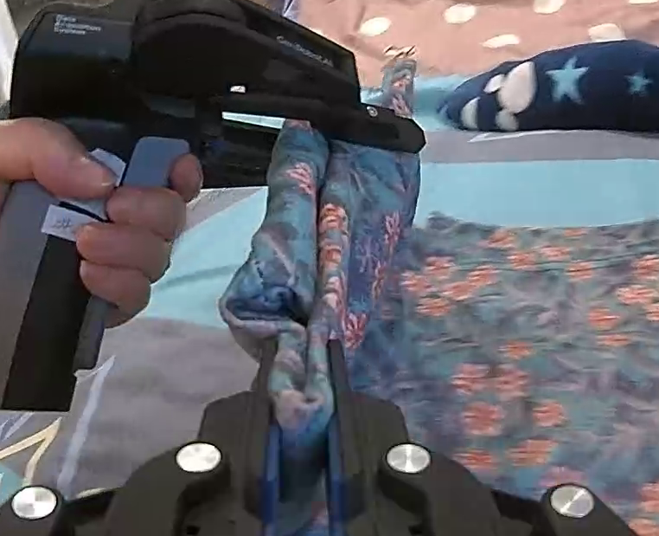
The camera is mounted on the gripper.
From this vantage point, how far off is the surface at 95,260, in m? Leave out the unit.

0.170

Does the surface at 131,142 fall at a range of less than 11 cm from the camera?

No.

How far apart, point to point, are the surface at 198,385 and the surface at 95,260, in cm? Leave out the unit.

15.6

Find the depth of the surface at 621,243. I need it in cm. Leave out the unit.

32.1

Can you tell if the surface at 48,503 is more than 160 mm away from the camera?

No.

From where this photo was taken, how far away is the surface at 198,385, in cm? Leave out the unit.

30.8

